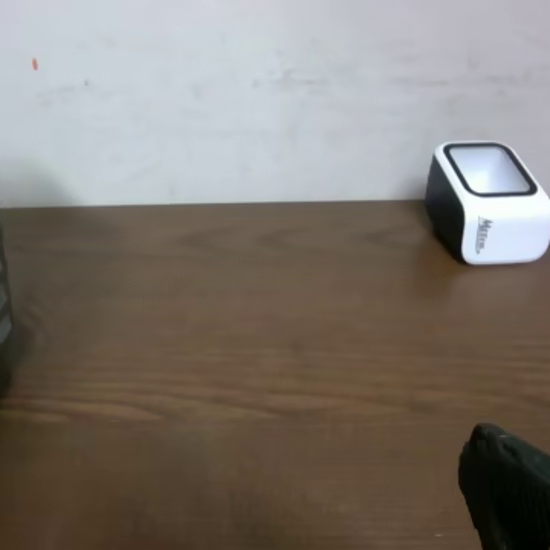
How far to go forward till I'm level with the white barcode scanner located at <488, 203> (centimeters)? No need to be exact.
Roughly 37 cm.

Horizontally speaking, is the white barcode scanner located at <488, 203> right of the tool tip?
Yes.

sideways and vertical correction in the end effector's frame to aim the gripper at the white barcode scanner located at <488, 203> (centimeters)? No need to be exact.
Right by 25 cm, down by 7 cm.

